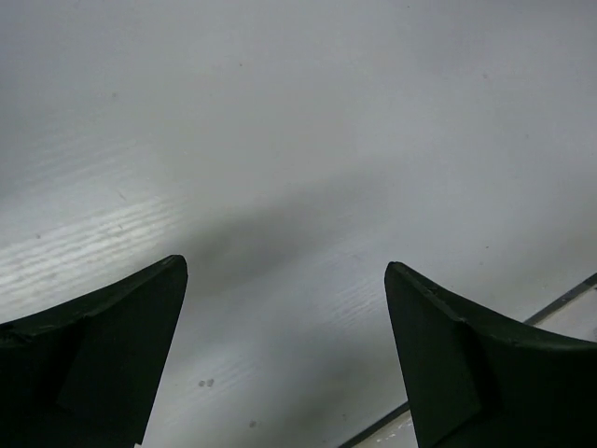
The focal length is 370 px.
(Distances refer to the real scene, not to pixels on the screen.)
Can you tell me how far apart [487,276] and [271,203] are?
0.180 m

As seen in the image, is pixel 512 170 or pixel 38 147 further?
pixel 512 170

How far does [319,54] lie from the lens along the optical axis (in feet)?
0.828

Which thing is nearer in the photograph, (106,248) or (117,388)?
(117,388)

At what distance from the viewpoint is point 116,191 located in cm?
21.1

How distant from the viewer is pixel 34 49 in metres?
0.202

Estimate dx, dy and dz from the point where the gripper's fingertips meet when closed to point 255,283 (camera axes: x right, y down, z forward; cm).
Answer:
(-2.1, 1.9, 8.2)

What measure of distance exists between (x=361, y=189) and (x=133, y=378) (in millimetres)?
190

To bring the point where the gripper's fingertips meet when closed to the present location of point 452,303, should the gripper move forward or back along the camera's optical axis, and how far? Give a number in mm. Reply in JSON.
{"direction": "back", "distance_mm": 54}

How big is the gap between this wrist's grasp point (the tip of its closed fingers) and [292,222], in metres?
0.093

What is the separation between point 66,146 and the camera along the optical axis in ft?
0.670

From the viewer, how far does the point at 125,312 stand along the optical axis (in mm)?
101

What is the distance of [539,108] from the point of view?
311 millimetres

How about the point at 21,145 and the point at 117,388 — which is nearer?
the point at 117,388

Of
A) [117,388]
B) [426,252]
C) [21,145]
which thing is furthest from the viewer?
[426,252]

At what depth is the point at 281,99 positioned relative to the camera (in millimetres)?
242

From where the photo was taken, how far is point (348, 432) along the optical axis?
9.64 inches

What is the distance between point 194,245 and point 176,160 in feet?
0.172

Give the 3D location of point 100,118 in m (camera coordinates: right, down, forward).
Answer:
(-0.115, -0.063, 0.210)

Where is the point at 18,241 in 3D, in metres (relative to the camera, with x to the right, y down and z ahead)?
(-0.151, 0.007, 0.195)

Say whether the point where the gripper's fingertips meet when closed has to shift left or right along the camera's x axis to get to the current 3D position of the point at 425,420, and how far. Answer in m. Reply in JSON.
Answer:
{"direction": "right", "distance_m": 0.042}

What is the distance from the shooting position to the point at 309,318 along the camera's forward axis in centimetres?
24.1

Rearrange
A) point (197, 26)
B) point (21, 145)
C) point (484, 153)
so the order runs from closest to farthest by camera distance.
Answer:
point (21, 145) < point (197, 26) < point (484, 153)

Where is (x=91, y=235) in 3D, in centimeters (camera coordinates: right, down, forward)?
(-11.7, 0.5, 20.6)

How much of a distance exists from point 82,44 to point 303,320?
0.212 meters

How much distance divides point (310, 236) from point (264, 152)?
6.2 cm

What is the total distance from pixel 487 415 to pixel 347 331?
0.183 m
